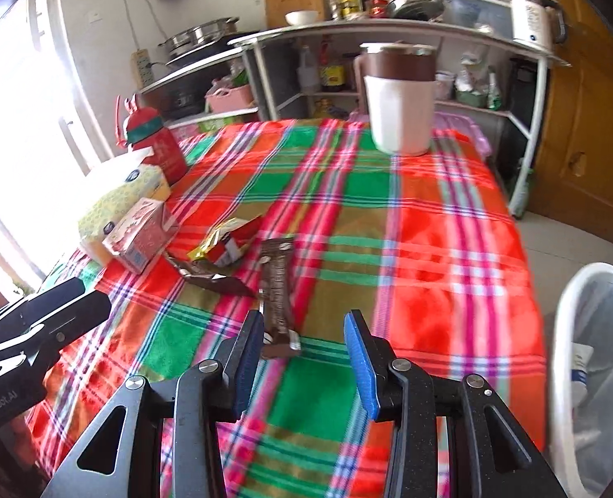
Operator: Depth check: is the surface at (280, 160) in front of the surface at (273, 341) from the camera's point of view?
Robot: no
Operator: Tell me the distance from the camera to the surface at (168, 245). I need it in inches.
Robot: about 9.0 inches
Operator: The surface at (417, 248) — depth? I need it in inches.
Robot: about 6.9 inches
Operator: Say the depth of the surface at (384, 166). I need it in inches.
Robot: about 10.2 inches
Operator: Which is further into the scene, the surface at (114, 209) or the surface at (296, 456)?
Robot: the surface at (114, 209)
